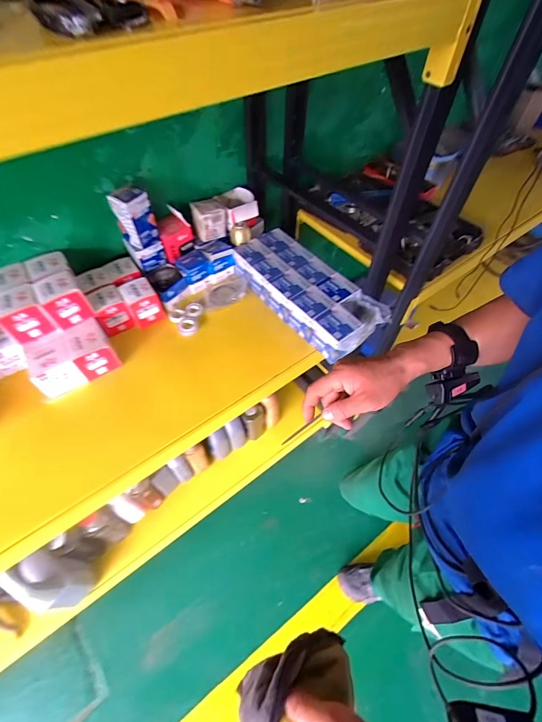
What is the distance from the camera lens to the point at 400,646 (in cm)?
104.0

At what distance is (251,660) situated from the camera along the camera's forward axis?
103.9 cm

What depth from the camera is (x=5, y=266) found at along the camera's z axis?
0.75 metres

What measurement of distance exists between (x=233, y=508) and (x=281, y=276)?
0.93 m

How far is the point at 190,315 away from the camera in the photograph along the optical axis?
86.9 cm

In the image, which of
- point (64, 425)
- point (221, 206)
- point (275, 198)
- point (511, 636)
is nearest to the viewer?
point (511, 636)

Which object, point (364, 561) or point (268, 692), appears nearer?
point (268, 692)

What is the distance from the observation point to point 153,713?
3.206 feet

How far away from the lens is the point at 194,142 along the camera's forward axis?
0.81 metres

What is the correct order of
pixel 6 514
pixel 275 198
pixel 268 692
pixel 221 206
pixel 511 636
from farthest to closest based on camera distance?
pixel 275 198 → pixel 221 206 → pixel 6 514 → pixel 511 636 → pixel 268 692

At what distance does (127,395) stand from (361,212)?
819 mm

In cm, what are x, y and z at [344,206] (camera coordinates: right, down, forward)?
(21.9, -46.0, 100.6)

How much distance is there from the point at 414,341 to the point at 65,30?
0.45 meters

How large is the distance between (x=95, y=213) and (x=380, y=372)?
752mm

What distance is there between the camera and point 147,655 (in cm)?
105.0

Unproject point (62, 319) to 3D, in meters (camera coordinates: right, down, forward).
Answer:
(-0.448, -0.089, 0.728)

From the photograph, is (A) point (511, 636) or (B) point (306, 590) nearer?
(A) point (511, 636)

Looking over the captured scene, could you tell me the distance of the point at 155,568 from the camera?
1172 millimetres

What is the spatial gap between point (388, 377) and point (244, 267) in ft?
1.93

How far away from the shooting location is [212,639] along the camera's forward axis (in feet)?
3.53

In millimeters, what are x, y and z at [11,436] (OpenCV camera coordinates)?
(-522, 152, 683)

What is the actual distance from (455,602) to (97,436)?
0.72 m

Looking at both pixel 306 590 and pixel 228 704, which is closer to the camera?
pixel 228 704
